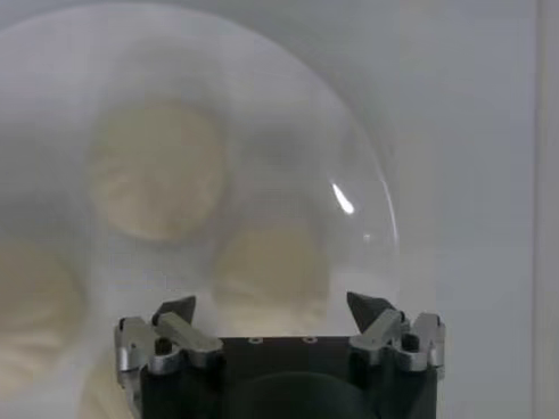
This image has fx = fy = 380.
Operator: i need the depth for the spot at column 107, row 203
Robot: 215 mm
Operator: i need the depth for the spot at column 88, row 87
Robot: 202 mm
Operator: i need the depth for the spot at column 438, row 245
Robot: 305 mm
Operator: i need the depth for the spot at column 488, row 195
Robot: 322 mm
